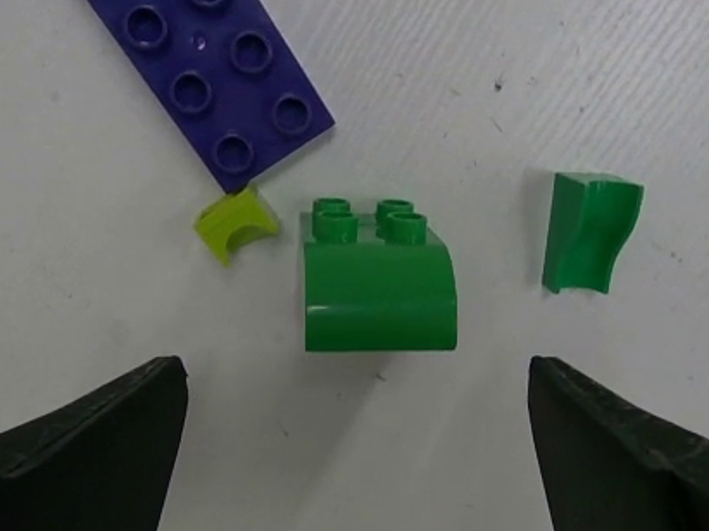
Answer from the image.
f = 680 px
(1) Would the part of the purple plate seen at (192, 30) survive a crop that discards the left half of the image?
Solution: No
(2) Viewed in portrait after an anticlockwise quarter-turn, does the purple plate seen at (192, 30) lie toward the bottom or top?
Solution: Bottom
